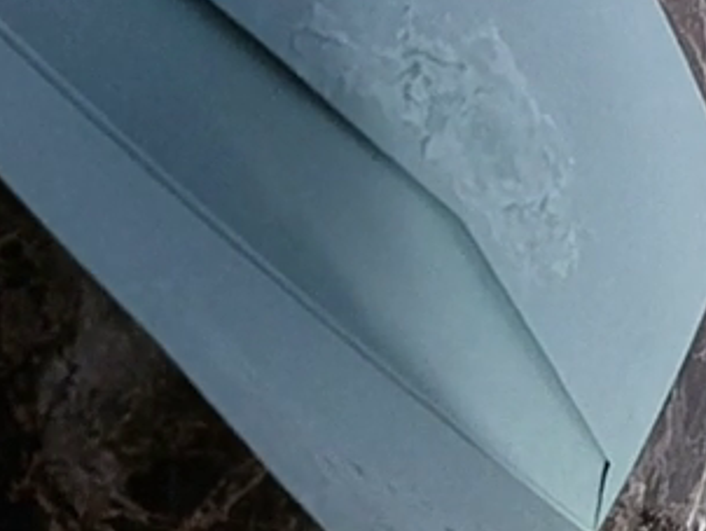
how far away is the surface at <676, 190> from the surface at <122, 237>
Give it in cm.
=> About 14.7 cm apart.
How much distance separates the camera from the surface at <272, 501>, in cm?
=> About 12.7 cm from the camera.
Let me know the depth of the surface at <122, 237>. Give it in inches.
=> Roughly 3.9 in.
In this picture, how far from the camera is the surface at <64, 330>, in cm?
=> Roughly 9.8 cm.
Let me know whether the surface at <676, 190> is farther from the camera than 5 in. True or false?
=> True.
